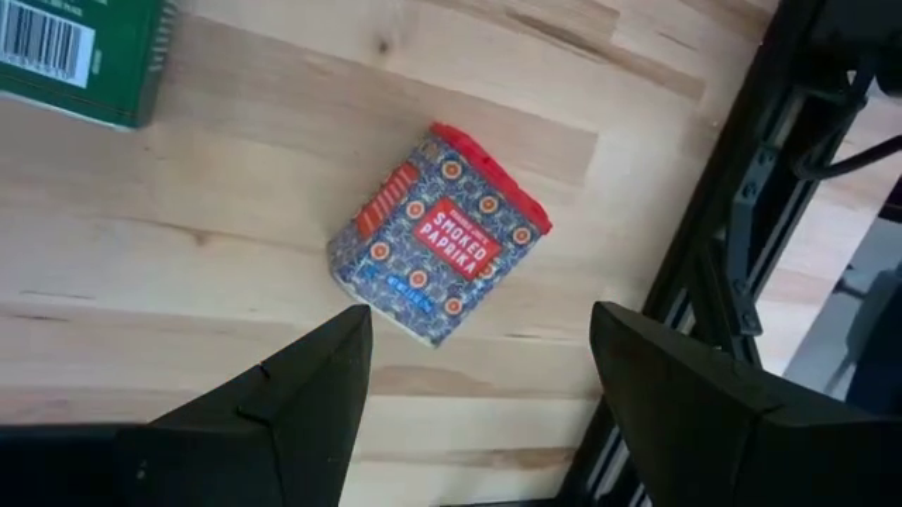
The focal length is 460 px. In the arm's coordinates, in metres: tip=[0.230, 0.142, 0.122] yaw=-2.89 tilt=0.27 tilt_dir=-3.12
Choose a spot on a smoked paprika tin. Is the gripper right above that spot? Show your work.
Smoked paprika tin: pixel (439, 249)
Spot straight below the gripper: (417, 207)
Error right in the image ≈ 0.008 m
Error up in the image ≈ -0.020 m
Image right, in the arm's axes = (cos(yaw), sin(yaw)) = (cos(-2.89), sin(-2.89)) = (-0.969, -0.249)
Image up, in the arm's axes = (-sin(yaw), cos(yaw)) = (0.249, -0.969)
Move = error right * image right + error up * image up = 0.008 * (-0.969, -0.249) + (-0.020) * (0.249, -0.969) = (-0.013, 0.017) m
Goal = tip + move = (0.230, 0.142) + (-0.013, 0.017) = (0.217, 0.159) m
Length of the move = sqrt((-0.013)^2 + 0.017^2) = 0.021 m
Lined up (within 0.02 m)? 0.021 >= 0.02, so no
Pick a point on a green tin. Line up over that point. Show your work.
Green tin: pixel (78, 49)
Spot straight below the gripper: (417, 207)
Error right in the image ≈ -0.108 m
Error up in the image ≈ 0.060 m
Image right, in the arm's axes = (cos(yaw), sin(yaw)) = (cos(-2.89), sin(-2.89)) = (-0.969, -0.249)
Image up, in the arm's axes = (-sin(yaw), cos(yaw)) = (0.249, -0.969)
Move = error right * image right + error up * image up = -0.108 * (-0.969, -0.249) + 0.060 * (0.249, -0.969) = (0.120, -0.031) m
Goal = tip + move = (0.230, 0.142) + (0.120, -0.031) = (0.350, 0.111) m
Length of the move = sqrt(0.120^2 + (-0.031)^2) = 0.124 m
Already lined up (within 0.02 m)? 0.124 >= 0.02, so no
